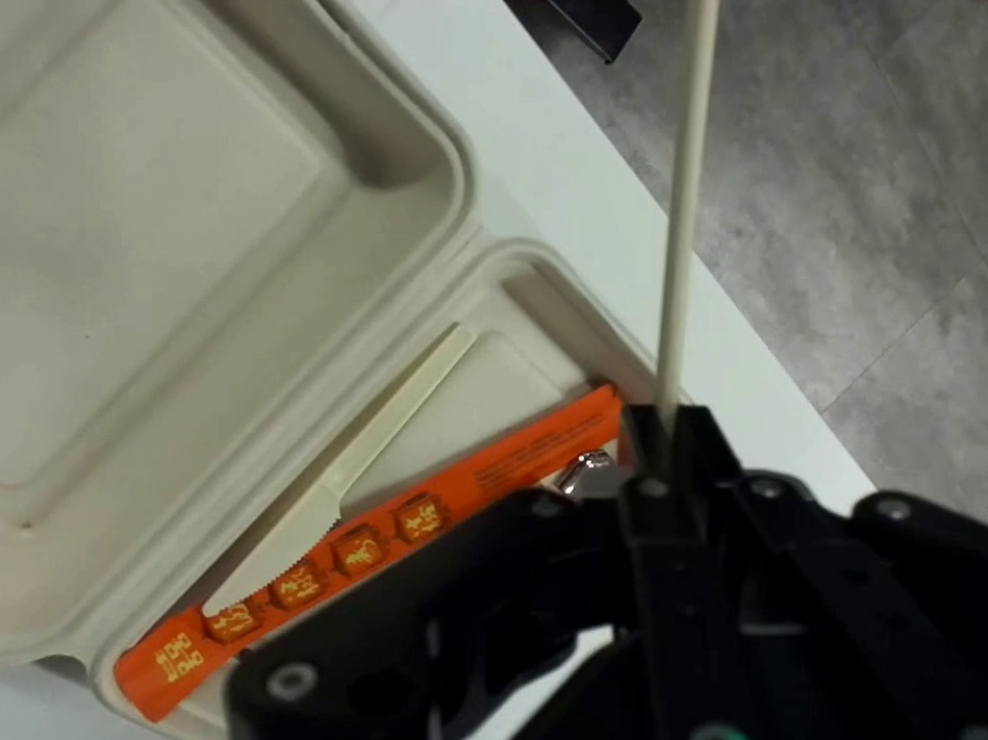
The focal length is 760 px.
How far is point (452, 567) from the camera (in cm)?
10.5
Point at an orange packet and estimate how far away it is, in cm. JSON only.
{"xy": [182, 652], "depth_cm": 28.8}
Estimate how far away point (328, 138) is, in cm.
27.3
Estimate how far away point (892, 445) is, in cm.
161.9
